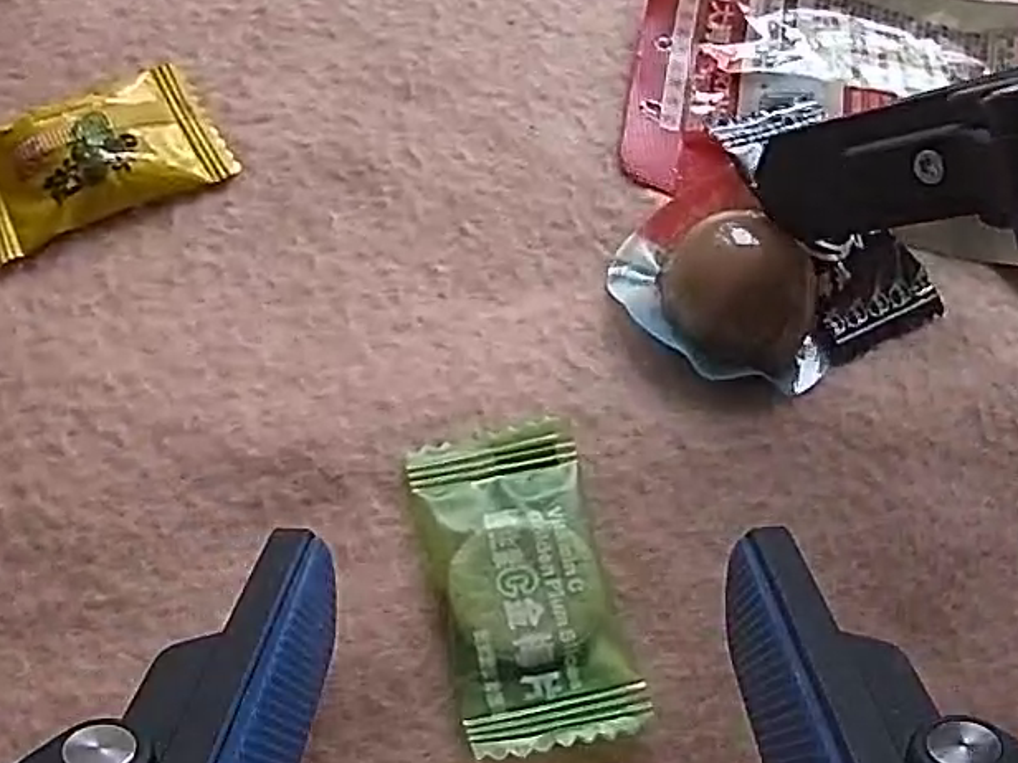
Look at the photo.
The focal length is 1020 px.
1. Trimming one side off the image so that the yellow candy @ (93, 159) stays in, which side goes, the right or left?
right
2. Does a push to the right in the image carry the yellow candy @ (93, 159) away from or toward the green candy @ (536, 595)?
toward
